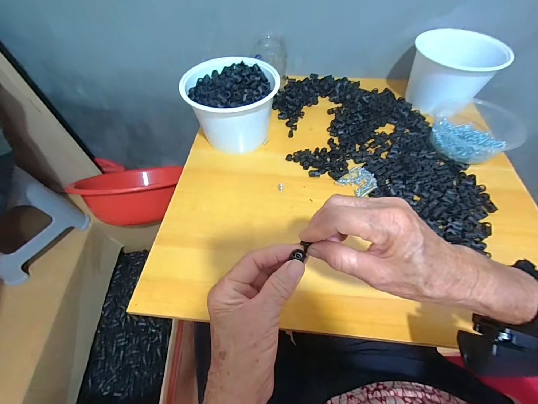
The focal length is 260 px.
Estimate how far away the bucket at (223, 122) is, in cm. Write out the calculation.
Opposite edges: (179, 85), (280, 85)
Real span ≈ 19.0 cm
Span in the image = 280 - 179 = 101 px
Depth = focal length × real span / span in the image = 260 × 19.0 / 101 = 48.9 cm
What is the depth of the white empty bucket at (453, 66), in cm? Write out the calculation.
Opposite edges: (412, 63), (512, 63)
Real span ≈ 20.6 cm
Span in the image = 512 - 412 = 100 px
Depth = focal length × real span / span in the image = 260 × 20.6 / 100 = 53.6 cm
